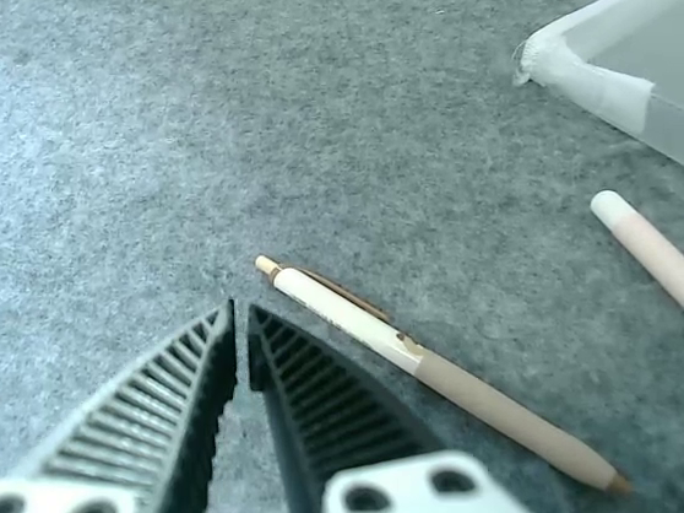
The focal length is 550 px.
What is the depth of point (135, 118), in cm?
27.3
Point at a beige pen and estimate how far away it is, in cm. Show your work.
Location: (427, 370)
Edge pixels: (259, 256), (622, 489)
Size in the image = √((622 − 259)² + (489 − 256)²) = 431 px
True size ≈ 13.2 cm
Depth = focal length × true size ÷ size in the image = 550 × 13.2 ÷ 431 = 16.8 cm
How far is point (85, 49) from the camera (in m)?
0.308
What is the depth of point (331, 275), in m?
0.208
